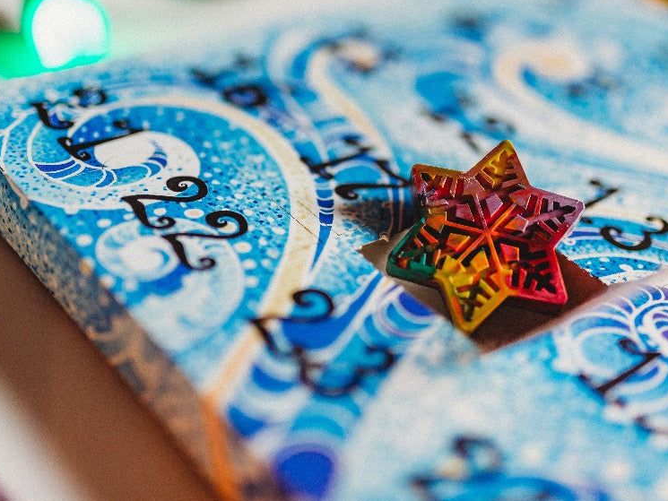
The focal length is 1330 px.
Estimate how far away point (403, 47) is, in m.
0.30
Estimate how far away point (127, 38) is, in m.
0.32
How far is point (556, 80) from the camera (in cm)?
30.1
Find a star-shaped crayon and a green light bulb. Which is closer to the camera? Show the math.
Star-shaped crayon: pixel (486, 238), depth ≈ 23.7 cm
Green light bulb: pixel (60, 19), depth ≈ 28.5 cm
Compare the depths: 23.7 < 28.5
Closer: star-shaped crayon
